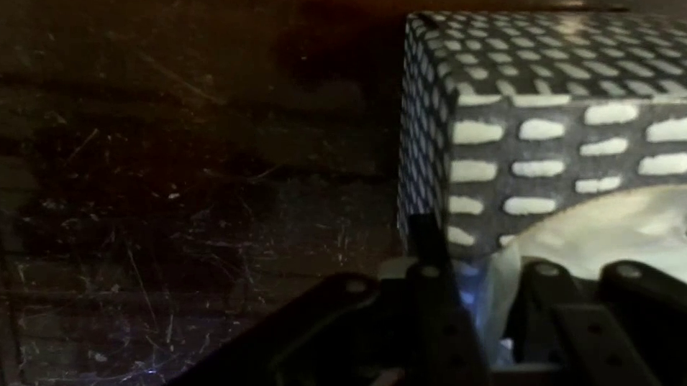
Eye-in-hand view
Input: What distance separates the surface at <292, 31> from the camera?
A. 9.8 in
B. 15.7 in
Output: A
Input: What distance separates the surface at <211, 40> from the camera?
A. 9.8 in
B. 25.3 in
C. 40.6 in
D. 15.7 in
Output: A
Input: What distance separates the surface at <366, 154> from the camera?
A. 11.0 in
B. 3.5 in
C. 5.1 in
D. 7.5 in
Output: A
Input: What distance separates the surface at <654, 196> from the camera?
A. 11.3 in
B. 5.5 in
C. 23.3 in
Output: B
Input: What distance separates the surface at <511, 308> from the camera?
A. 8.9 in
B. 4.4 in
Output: B
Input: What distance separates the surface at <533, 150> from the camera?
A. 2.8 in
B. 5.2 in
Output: B
